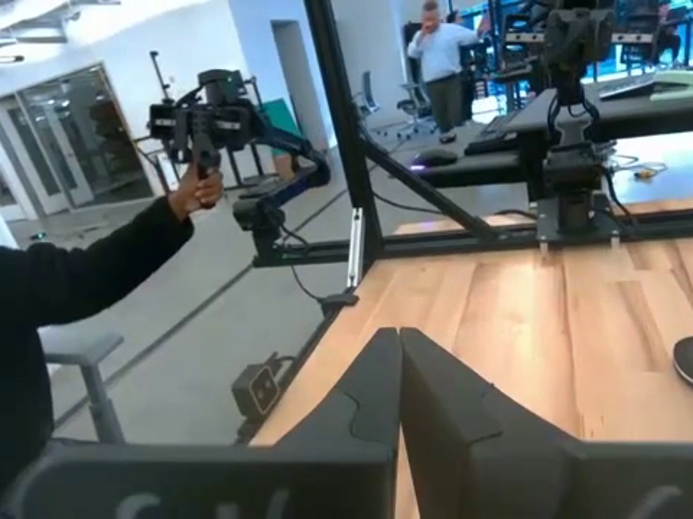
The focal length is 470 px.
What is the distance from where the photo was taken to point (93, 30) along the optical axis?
5077 mm

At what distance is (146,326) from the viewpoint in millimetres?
2885

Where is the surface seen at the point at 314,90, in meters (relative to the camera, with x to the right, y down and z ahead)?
(-0.393, -2.086, 5.758)

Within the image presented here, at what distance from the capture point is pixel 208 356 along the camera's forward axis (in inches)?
93.45

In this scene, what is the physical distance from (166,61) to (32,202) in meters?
2.247

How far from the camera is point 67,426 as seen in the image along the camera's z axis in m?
2.083

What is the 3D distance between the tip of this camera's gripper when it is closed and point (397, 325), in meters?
0.570

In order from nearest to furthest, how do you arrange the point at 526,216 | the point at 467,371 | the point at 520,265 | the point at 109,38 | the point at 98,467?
the point at 98,467, the point at 467,371, the point at 520,265, the point at 526,216, the point at 109,38

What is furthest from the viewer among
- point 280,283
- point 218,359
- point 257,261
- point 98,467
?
point 280,283

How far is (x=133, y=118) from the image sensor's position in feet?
17.523

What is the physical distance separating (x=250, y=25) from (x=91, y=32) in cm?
168.9

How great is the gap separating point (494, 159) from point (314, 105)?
16.367 feet

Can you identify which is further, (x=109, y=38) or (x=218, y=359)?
(x=109, y=38)

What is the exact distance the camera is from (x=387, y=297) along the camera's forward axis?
758 mm

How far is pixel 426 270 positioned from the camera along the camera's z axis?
2.675 ft

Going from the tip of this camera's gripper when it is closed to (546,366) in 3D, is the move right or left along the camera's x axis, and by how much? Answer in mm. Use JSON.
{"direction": "right", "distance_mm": 211}

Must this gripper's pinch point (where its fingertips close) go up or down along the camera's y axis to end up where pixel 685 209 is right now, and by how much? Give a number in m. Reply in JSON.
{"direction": "up", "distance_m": 0.102}

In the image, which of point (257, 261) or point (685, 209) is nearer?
point (685, 209)

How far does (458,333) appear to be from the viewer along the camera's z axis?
615mm

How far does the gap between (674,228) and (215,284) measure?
295.7 centimetres

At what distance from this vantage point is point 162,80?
527.6cm

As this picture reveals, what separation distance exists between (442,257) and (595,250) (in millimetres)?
252

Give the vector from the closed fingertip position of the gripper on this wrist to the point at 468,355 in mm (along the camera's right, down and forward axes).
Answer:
(136, 99, 458)

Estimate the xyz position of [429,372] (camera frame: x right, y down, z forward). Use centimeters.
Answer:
(1.5, 2.0, 8.1)

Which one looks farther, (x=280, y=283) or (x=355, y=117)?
(x=280, y=283)

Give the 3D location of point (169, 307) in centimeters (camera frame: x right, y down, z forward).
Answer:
(-116.0, 31.9, 309.6)

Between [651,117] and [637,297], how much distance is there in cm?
54.9
